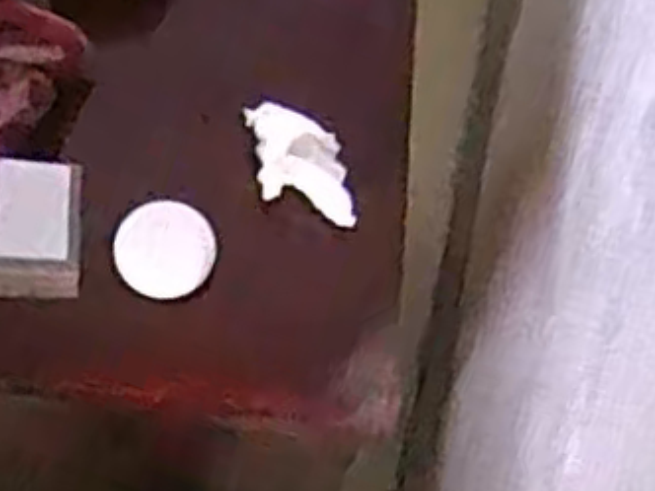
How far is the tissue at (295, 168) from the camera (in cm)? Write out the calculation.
Edge pixels: (244, 109), (354, 228)
Real size ≈ 8.0 cm
Apparent size = √((354 − 244)² + (228 − 109)²) = 162 px
Focal length ≈ 1210 px
Distance = focal length × real size / apparent size = 1210 × 8.0 / 162 = 59.8 cm
